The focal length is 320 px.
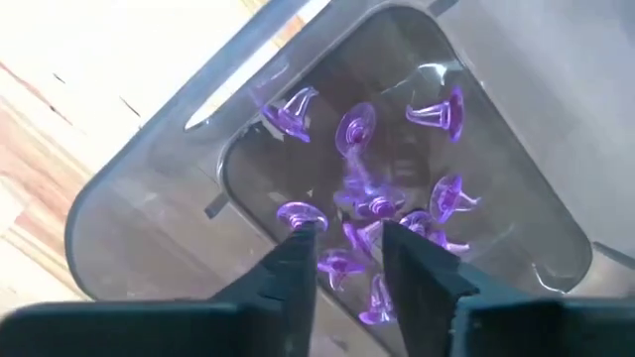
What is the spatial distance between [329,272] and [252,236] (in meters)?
0.04

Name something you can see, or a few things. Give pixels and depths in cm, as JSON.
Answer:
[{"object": "dark translucent plastic tray", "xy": [329, 211], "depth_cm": 16.1}, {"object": "small purple mushroom-shaped trinkets", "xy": [377, 207], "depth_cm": 16.0}]

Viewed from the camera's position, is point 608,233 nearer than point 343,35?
No

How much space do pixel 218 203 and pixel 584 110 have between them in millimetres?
180

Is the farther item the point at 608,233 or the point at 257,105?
the point at 608,233

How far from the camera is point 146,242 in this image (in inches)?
6.39

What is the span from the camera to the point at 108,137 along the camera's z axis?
148 millimetres

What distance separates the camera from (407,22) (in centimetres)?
13.9

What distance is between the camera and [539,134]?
153 millimetres

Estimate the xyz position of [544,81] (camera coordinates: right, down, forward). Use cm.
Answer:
(10.1, -4.5, 14.7)

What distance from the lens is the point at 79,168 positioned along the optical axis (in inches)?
5.97

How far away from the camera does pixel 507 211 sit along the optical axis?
0.16 m

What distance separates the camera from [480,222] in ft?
0.54

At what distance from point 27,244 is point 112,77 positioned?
0.10 m

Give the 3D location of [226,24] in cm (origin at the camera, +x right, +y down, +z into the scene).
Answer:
(-4.2, -6.6, 13.7)

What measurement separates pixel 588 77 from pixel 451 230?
0.308 ft

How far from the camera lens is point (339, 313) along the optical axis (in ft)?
0.58
